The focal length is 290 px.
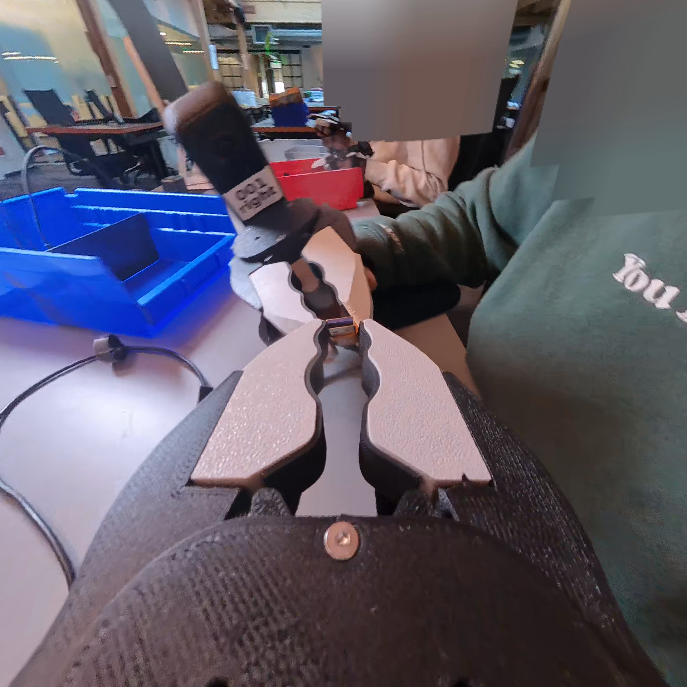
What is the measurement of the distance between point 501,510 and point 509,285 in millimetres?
254

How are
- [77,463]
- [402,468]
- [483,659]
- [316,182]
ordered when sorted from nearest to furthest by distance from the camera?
[483,659]
[402,468]
[77,463]
[316,182]

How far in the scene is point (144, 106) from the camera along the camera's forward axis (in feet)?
14.01

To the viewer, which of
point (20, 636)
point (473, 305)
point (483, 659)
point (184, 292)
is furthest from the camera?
point (473, 305)

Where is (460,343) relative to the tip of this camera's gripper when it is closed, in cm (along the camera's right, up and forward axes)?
(13.1, -0.9, 17.9)

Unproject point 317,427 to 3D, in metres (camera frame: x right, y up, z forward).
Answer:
(-0.007, -0.022, 0.075)

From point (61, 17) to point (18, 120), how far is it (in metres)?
1.58

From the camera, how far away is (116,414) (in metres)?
0.25

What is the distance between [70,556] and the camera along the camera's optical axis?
173mm

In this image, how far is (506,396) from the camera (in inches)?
9.17

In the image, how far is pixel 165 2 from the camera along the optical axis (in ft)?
15.72

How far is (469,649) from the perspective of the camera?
39 mm

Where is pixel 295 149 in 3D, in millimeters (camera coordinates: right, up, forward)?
(-200, 807, 1196)

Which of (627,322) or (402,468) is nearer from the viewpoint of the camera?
(402,468)

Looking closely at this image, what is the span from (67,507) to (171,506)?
21.7 centimetres

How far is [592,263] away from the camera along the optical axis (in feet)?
0.65

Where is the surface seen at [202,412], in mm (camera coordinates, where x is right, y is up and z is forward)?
(-39, -19, 80)

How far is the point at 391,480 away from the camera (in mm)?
70

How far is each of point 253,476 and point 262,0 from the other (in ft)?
25.51

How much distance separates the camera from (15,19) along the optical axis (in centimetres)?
365.1

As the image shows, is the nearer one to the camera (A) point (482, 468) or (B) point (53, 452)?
(A) point (482, 468)

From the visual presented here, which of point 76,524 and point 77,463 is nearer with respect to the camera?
point 76,524

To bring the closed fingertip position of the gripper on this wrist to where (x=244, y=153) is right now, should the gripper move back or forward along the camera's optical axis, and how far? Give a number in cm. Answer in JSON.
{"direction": "forward", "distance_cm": 4.6}

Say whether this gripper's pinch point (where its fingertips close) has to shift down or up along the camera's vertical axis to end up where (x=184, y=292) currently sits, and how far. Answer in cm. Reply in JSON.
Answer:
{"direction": "up", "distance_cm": 5.2}

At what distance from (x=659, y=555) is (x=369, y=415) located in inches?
6.56

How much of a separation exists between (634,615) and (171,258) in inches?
23.98

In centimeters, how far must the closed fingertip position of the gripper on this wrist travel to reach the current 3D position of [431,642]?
11.7
